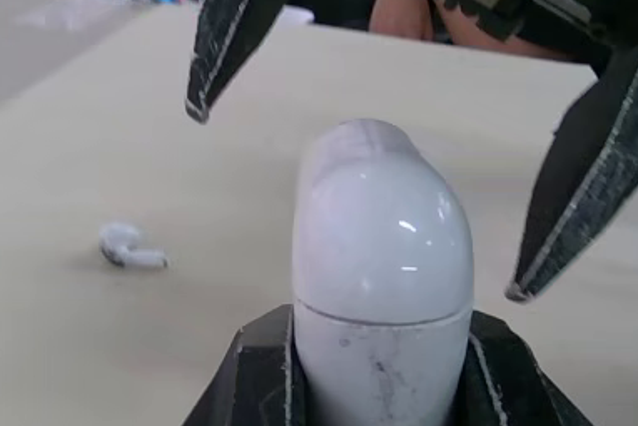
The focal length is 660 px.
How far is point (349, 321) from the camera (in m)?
0.068
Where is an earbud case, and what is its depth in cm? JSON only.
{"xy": [379, 303], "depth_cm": 6.7}
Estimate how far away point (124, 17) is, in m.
0.533
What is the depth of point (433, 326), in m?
0.069
